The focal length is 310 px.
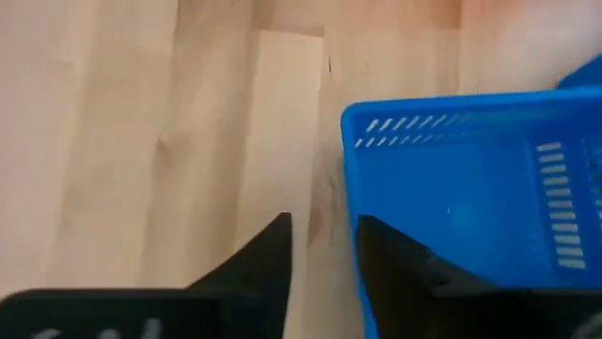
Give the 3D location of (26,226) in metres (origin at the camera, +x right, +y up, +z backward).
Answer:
(-0.146, -0.029, -0.160)

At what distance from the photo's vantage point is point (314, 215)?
0.177 m

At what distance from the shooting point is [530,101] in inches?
5.23

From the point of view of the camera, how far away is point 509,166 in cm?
19.1

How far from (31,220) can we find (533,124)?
0.902 ft

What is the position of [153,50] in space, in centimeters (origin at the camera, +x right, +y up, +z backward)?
(-8.7, 7.2, -17.9)

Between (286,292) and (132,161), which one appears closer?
(286,292)

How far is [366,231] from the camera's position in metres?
0.095

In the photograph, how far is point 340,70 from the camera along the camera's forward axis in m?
0.190

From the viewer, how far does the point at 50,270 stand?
0.522 feet

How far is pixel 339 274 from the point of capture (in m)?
0.175

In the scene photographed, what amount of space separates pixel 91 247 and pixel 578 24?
0.348 meters

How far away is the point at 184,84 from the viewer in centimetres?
17.9

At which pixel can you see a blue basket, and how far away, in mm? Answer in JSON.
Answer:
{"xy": [470, 189], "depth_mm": 188}

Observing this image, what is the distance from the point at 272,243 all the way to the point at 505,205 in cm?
17.4

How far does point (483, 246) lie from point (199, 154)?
178 mm

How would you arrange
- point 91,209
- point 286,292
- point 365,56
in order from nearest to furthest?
1. point 286,292
2. point 91,209
3. point 365,56

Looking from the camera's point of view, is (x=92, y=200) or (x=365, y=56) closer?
(x=92, y=200)
